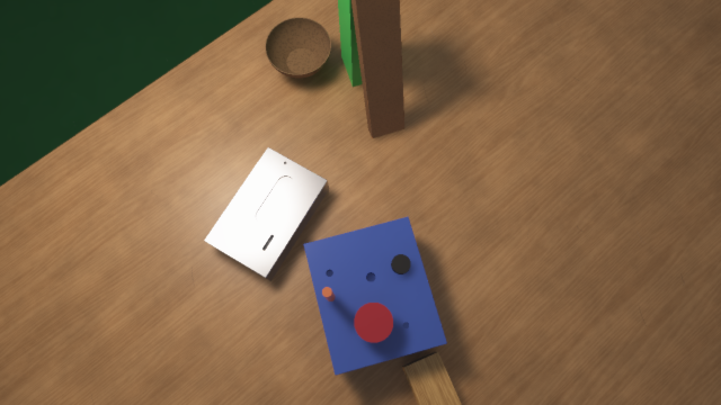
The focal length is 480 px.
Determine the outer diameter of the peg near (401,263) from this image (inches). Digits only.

0.8

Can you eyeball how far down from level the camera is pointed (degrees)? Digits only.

74

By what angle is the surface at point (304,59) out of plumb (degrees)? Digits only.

90

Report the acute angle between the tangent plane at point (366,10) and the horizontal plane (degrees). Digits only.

71

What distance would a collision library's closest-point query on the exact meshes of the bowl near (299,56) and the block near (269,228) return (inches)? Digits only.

4.0

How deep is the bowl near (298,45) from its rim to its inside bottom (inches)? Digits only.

1.4

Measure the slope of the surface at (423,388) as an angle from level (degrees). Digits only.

0

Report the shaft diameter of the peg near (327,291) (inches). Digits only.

0.4

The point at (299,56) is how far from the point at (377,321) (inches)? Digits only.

15.3

